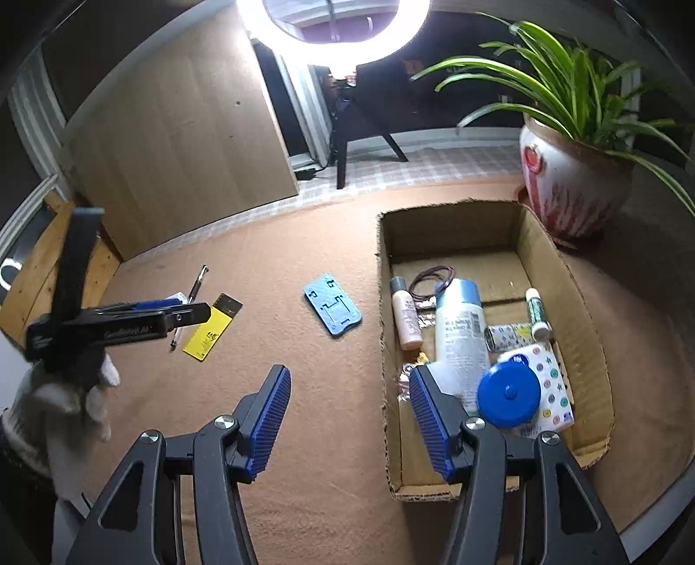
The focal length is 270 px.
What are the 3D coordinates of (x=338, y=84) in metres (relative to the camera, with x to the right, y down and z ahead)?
(-0.015, -0.348, 0.328)

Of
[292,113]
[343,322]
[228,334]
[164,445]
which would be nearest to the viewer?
[164,445]

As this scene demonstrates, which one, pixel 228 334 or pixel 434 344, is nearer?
pixel 434 344

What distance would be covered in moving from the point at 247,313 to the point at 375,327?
162 mm

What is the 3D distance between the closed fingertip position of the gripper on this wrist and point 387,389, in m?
0.051

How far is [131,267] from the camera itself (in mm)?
519

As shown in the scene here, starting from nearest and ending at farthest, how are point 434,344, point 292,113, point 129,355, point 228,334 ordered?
point 434,344
point 228,334
point 129,355
point 292,113

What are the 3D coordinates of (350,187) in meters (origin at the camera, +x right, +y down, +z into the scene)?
(0.005, -0.196, 0.438)

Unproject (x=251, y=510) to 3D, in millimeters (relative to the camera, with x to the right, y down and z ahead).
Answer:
(-89, 196, 179)

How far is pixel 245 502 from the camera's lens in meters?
0.185

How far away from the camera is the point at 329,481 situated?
0.188m

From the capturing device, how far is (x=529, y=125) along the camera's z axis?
0.200m

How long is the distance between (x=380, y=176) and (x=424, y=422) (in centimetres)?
44.1

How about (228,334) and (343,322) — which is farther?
(228,334)

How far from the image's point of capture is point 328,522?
165mm

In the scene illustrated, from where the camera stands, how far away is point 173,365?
29.9cm

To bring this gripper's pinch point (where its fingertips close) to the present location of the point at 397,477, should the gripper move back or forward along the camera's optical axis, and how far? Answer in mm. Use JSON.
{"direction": "forward", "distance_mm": 24}

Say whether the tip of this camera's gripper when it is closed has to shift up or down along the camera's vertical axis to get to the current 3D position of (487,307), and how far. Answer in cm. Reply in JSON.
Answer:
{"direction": "up", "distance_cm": 2.9}

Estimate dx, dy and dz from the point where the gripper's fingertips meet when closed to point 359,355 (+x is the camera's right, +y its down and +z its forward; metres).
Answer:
(0.010, 0.017, 0.123)

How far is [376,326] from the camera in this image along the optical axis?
0.266 m

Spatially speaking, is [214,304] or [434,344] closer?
[434,344]

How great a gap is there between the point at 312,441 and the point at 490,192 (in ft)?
1.348

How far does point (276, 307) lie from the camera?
0.313 metres

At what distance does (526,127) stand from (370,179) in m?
0.284

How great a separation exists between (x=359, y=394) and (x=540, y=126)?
0.332 meters

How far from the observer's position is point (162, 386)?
11.18 inches

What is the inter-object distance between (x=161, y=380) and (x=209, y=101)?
1.513ft
